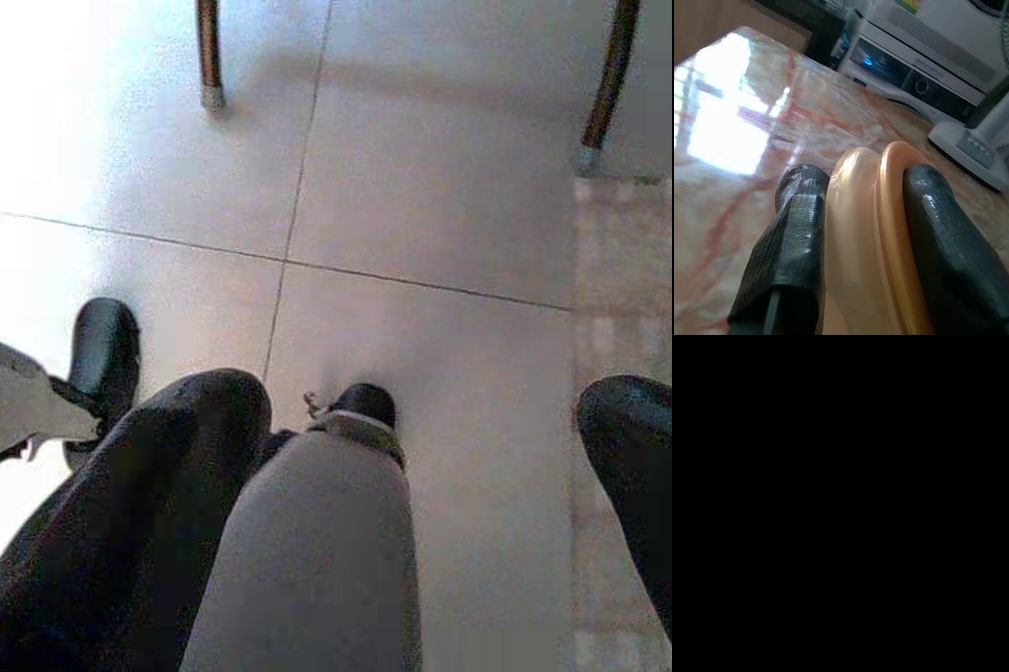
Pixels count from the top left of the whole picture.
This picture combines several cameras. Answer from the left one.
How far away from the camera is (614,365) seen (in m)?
0.594

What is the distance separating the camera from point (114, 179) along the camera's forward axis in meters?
0.637

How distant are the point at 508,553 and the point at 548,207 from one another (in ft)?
1.234

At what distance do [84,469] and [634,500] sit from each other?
0.249 feet

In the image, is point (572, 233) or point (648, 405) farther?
point (572, 233)

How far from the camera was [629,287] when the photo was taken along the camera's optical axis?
592mm

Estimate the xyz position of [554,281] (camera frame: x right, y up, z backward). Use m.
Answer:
(0.236, 0.060, -0.597)

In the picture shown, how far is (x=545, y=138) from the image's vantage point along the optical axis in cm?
59.2

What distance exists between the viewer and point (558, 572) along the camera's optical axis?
60.2 cm

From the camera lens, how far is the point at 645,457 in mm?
79

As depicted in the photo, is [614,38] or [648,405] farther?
[614,38]

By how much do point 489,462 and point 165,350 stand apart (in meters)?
0.373

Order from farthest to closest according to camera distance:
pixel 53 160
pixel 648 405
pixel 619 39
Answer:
1. pixel 53 160
2. pixel 619 39
3. pixel 648 405

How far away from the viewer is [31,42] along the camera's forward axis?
25.31 inches

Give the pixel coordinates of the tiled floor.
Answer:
[420, 183]

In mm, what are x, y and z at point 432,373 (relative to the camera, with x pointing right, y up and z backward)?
(105, -40, -609)

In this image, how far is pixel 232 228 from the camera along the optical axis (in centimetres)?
62.5

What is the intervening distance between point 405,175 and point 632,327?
295mm
